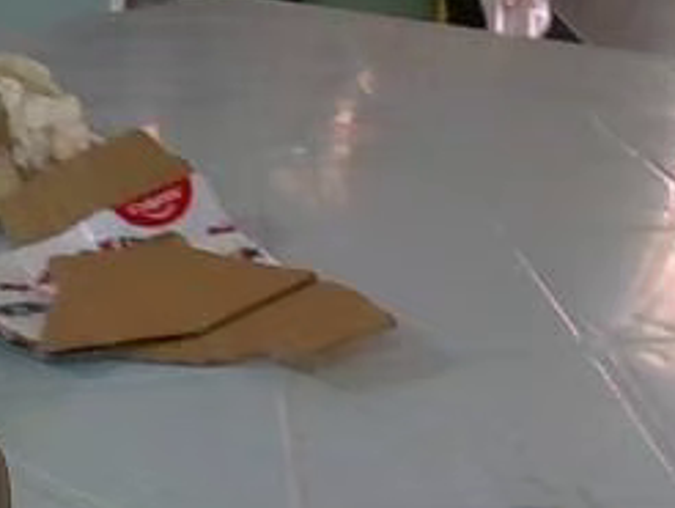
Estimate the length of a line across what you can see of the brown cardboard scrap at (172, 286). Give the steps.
Actual size ≈ 8.2 cm
Opposite edges: (56, 302), (301, 270)
Size in pixels = √((301 − 56)² + (302 − 270)²) = 247 px
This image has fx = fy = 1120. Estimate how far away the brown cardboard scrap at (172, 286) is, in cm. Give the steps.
Depth = focal length × actual size / size in pixels = 1120 × 8.2 / 247 = 37.2 cm
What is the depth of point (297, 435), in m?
0.312
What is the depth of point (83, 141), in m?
0.473
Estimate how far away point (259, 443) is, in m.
0.307
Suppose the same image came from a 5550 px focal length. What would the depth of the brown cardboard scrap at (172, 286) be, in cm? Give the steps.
Depth = focal length × actual size / size in pixels = 5550 × 8.2 / 247 = 184.3 cm
